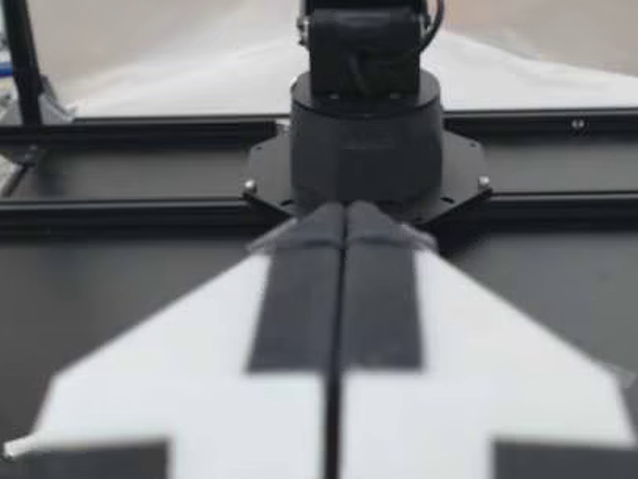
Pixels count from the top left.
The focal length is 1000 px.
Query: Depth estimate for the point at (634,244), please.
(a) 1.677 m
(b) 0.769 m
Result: (b) 0.769 m
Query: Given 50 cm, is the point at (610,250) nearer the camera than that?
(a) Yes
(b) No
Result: (b) No
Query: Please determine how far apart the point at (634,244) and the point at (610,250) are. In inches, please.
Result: 0.9 in.
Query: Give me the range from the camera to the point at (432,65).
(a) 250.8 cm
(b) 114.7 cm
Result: (b) 114.7 cm
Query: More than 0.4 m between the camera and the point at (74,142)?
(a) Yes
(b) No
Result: (a) Yes
